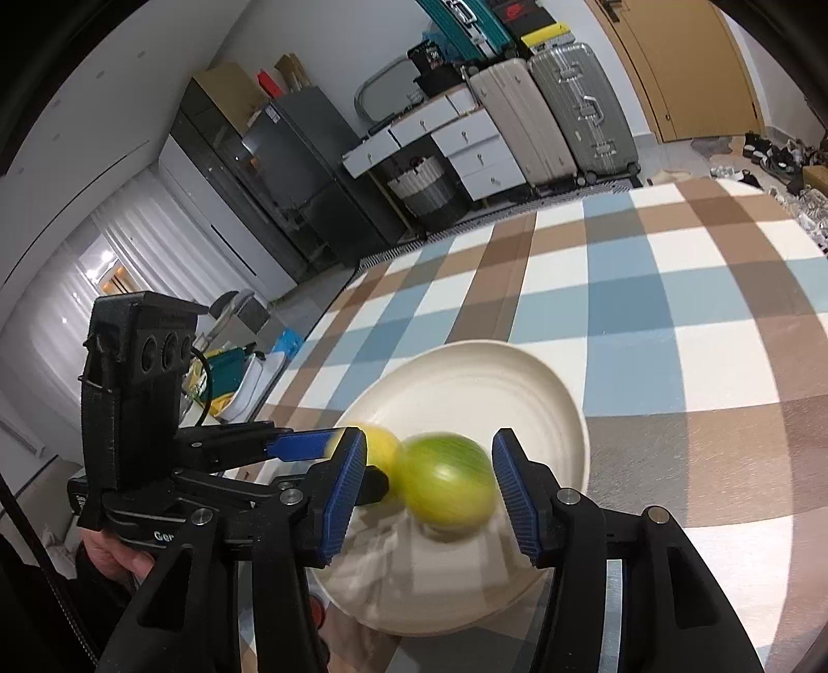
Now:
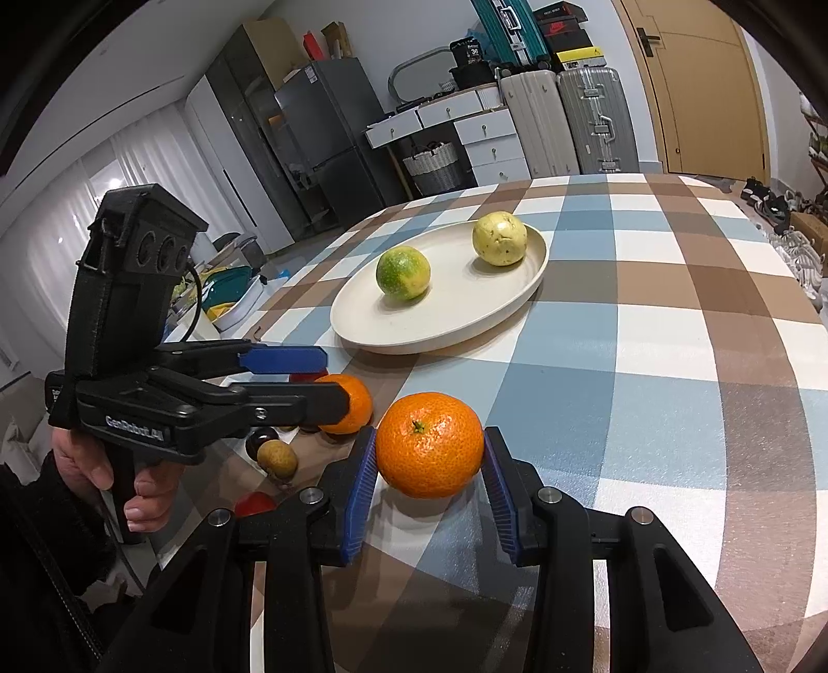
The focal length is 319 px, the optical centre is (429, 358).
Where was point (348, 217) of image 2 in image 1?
[345, 251]
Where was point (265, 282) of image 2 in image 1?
[264, 358]
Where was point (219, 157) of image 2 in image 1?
[204, 213]
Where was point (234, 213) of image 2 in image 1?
[232, 266]
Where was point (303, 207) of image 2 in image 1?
[298, 249]
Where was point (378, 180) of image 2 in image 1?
[367, 210]
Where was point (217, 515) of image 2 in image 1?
on the gripper
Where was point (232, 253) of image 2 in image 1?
[230, 321]
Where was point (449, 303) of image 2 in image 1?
hidden
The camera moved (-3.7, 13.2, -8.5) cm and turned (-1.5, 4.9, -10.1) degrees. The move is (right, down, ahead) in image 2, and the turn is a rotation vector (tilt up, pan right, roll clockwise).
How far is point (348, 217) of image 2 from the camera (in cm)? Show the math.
Same point in image 1: (345, 251)
Lens distortion: too large to triangulate
Depth ≈ 234.5 cm
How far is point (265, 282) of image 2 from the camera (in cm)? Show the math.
Same point in image 1: (264, 358)
Lens distortion: too large to triangulate
Depth ≈ 93.6 cm
